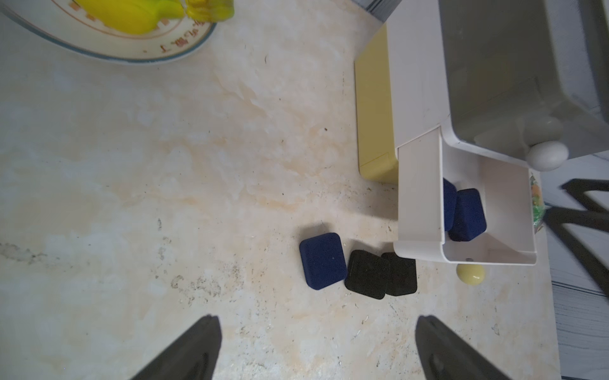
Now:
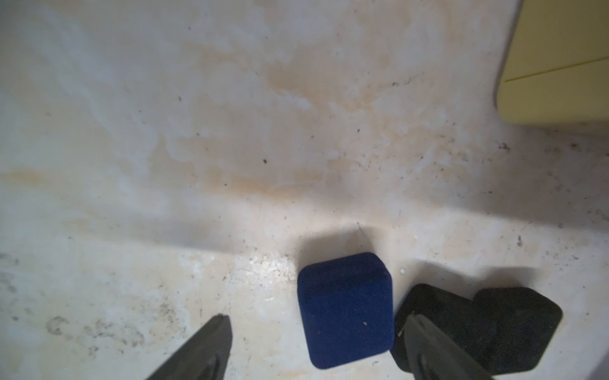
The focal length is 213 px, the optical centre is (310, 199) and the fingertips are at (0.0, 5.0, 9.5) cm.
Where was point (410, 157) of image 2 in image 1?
[336, 192]
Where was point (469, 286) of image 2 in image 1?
[376, 252]
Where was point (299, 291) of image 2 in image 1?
[300, 255]
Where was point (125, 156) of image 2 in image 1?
[230, 192]
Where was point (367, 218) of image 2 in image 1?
[324, 218]
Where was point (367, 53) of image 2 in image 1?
[315, 158]
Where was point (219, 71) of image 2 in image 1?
[267, 163]
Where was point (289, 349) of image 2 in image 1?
[296, 296]
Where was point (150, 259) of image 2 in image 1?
[232, 239]
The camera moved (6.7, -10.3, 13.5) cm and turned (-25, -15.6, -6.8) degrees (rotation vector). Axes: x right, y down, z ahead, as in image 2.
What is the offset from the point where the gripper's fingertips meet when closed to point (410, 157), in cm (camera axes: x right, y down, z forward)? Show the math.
Match in image 1: (336, 192)
Lens distortion: small
Corrected for the turn = (336, 192) rotated by (25, 15.6, 6.8) degrees = (414, 94)
Shift in y = 94 - 157 = -63 px
Pixels from centre = 94 - 199 = -105 px
Depth = (focal length * move down - pixels from centre * move ahead) / shift = (213 * (-10.3) - (-105) * 13.5) / (-63) = (-2193.9 - (-1417.5)) / (-63) = -776.4 / (-63) = 12.3 cm
Right of the camera = (x - centre x) * depth / focal length = (410 - 310) * 12.3 / 213 = 5.8 cm
Down from the camera = (y - centre y) * depth / focal length = (157 - 199) * 12.3 / 213 = -2.4 cm
From the fingertips = (right, down, depth) - fingertips = (5.8, -2.4, 12.3) - (0.0, 5.0, 9.5) = (5.8, -7.4, 2.8) cm
Between the fingers? no
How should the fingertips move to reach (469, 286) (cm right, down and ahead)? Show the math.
Match in image 1: (376, 252)
Lens distortion: small
Corrected for the turn = (376, 252) rotated by (25, 15.6, 6.8) degrees = (444, 170)
Shift in y = 170 - 286 = -116 px
Pixels from centre = 170 - 199 = -29 px
Depth = (focal length * move down - pixels from centre * move ahead) / shift = (213 * (-10.3) - (-29) * 13.5) / (-116) = (-2193.9 - (-391.5)) / (-116) = -1802.4 / (-116) = 15.5 cm
Right of the camera ≈ 11.6 cm
Down from the camera ≈ 5.9 cm
From the fingertips = (right, down, depth) - fingertips = (11.6, 5.9, 15.5) - (0.0, 5.0, 9.5) = (11.6, 0.9, 6.0) cm
Between the fingers? no
